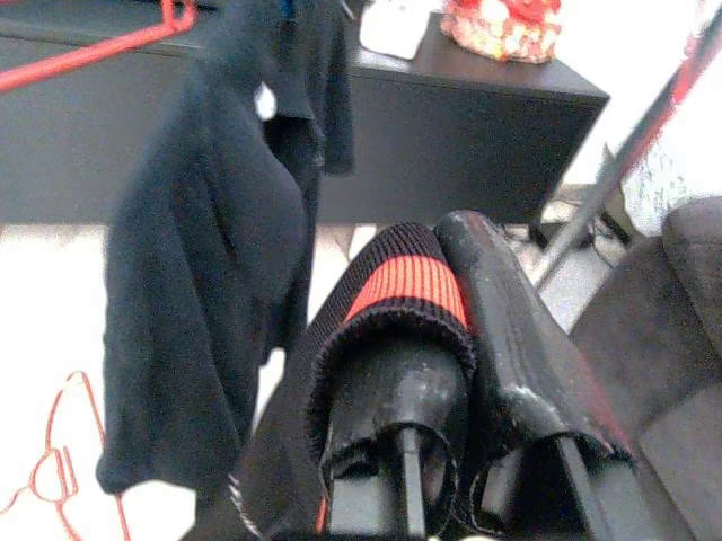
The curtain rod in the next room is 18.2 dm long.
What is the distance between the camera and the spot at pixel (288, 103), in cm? 30 centimeters.
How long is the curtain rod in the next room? The curtain rod in the next room is 18.2 dm long.
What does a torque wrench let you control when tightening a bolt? It lets you control how much turning force is applied to the bolt.
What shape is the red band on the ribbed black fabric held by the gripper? It is a curved strip that wraps around the fabric like an arc.
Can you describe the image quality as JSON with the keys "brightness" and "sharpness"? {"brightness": "bright, with washed-out white areas", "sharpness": "somewhat blurry and grainy"}
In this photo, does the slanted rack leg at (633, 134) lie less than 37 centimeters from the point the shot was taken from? No.
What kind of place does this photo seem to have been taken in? It looks like an indoor room with a pale floor, dark furniture and clothing hanging up.
